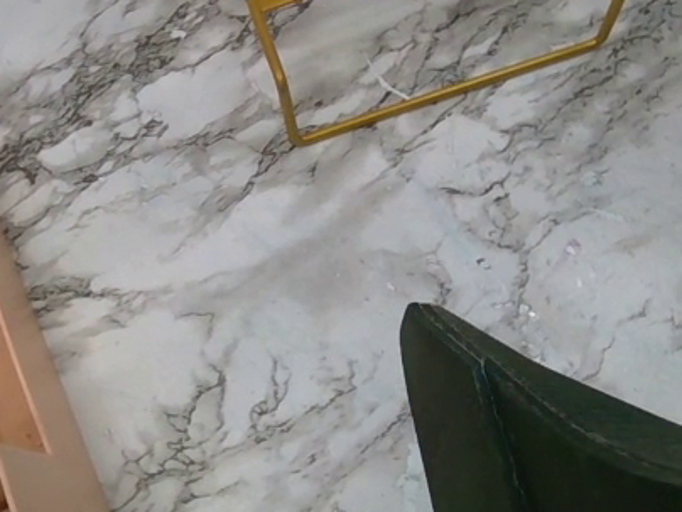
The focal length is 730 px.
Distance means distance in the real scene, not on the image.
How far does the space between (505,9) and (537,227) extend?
11.6 centimetres

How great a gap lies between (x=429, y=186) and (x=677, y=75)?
123mm

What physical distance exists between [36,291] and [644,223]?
0.272 meters

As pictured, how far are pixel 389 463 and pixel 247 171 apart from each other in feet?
0.481

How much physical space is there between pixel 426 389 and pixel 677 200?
0.233m

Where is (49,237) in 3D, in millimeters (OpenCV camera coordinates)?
(-143, -9, 343)

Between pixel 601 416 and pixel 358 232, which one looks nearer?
pixel 601 416

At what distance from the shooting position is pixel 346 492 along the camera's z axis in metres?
0.296

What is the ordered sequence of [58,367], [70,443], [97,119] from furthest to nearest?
[97,119], [58,367], [70,443]

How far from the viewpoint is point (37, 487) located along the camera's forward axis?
0.775ft

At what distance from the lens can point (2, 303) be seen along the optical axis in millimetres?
293

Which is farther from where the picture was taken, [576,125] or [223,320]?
[576,125]

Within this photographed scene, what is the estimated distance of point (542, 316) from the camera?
317 mm

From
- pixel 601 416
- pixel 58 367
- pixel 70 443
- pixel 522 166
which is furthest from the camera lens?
pixel 522 166

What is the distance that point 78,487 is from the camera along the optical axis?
10.78 inches

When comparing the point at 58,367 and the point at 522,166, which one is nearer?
the point at 58,367

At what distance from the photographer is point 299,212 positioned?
339 mm

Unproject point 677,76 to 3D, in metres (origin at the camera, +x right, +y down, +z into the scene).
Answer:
(0.149, -0.081, 0.352)

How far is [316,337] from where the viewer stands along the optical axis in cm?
31.9

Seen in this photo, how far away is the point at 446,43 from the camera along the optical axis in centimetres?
36.7

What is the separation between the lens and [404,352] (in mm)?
155

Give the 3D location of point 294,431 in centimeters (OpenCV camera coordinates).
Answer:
(-2.0, 7.2, 30.5)

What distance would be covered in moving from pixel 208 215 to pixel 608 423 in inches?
10.64
